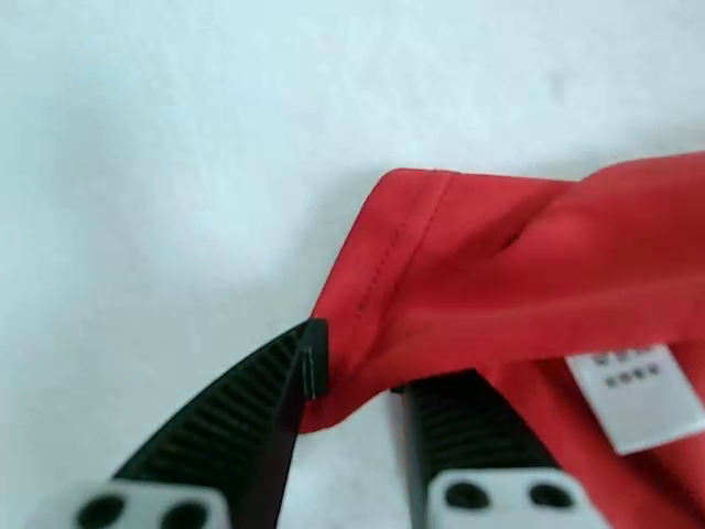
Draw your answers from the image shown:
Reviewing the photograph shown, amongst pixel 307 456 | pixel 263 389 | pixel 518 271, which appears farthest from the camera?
pixel 307 456

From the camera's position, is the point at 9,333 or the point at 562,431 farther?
the point at 9,333

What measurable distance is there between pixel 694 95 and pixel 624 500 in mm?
111

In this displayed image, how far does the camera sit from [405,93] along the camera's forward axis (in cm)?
15.5

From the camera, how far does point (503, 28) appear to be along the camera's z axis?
148 mm

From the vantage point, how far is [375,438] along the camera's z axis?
0.160 m

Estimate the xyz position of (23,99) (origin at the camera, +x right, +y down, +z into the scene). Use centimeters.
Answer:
(-12.5, -6.2, 18.9)

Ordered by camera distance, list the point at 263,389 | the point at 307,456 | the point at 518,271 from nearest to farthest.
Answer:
the point at 263,389
the point at 518,271
the point at 307,456

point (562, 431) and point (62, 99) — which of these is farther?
point (62, 99)

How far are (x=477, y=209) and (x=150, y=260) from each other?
0.114m

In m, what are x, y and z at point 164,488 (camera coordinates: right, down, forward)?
(-0.028, 0.033, 0.074)

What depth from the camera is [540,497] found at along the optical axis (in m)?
0.078

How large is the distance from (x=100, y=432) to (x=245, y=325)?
71mm

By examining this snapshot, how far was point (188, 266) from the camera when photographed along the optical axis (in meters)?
0.174

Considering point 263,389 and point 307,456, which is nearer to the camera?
point 263,389

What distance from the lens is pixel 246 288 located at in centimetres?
16.9

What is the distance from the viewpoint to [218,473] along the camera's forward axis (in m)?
0.082

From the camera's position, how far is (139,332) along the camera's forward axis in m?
0.179

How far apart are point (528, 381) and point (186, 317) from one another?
0.114m

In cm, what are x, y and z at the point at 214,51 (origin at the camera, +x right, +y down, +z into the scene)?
(-4.7, -7.2, 17.0)

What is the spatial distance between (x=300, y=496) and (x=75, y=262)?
0.117m

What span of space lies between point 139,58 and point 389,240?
112 mm

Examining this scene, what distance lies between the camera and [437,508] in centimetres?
7.3
